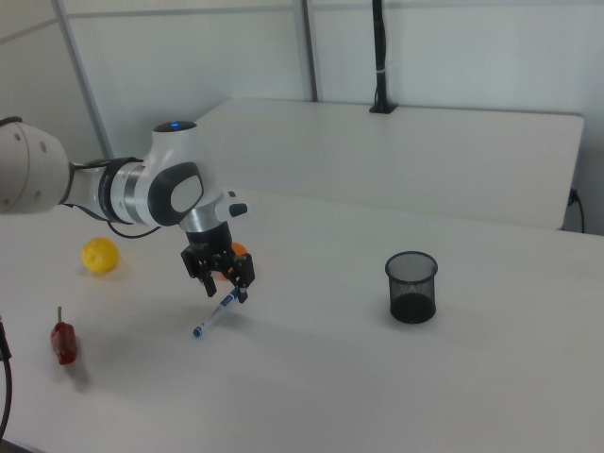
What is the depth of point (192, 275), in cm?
108.1
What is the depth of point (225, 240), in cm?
100.1
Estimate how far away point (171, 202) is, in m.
0.845
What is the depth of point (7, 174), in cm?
60.9
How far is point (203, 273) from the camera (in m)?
1.056
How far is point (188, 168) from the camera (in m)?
0.877
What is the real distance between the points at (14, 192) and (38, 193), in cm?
2.6
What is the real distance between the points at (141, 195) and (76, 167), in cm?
10.5
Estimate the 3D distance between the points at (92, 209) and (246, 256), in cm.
27.1
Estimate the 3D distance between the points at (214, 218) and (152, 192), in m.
0.153
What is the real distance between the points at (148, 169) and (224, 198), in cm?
15.8
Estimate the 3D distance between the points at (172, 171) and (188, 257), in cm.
25.0
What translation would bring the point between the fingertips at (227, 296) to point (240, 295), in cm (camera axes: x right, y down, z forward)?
2.7, -0.6, -3.5
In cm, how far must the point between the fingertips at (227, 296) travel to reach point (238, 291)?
5.1
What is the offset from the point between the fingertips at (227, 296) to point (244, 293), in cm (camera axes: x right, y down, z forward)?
3.6, -1.1, -3.5
